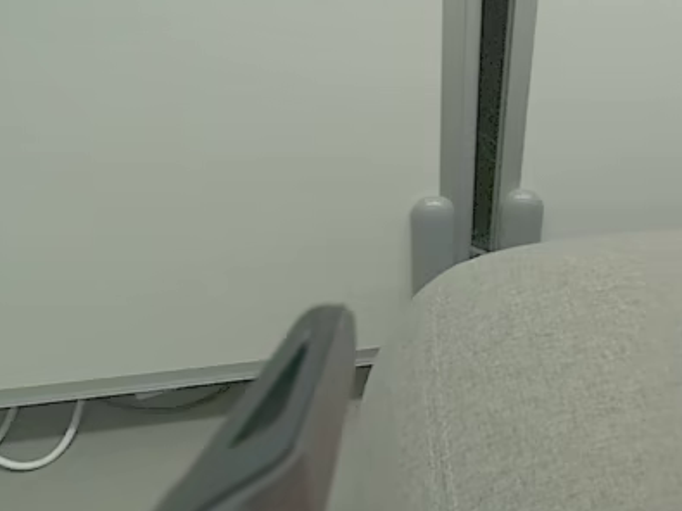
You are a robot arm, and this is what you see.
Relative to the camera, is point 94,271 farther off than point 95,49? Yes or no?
Yes.
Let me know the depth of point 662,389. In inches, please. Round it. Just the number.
13
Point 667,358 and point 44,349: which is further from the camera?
point 44,349
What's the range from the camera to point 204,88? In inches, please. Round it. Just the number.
26
